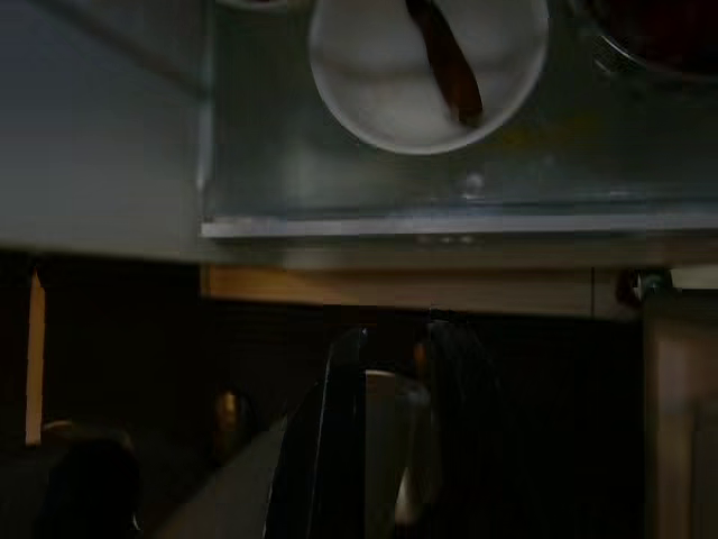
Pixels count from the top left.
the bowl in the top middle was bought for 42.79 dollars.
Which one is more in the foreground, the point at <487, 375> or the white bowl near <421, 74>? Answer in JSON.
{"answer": "point at <487, 375>"}
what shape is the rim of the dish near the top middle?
round
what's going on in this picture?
it's a dim, blurry view of a glassy surface with a white bowl holding a long brown item, another dish with dark red contents at the top right, and a dark area with the gripper below.
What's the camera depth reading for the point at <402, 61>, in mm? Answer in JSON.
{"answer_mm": 294}
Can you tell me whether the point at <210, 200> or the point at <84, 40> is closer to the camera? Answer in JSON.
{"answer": "point at <84, 40>"}
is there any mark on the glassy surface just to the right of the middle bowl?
yeah, there's a faint yellowish smudge there.
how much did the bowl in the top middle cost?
it cost 42.79 dollars.
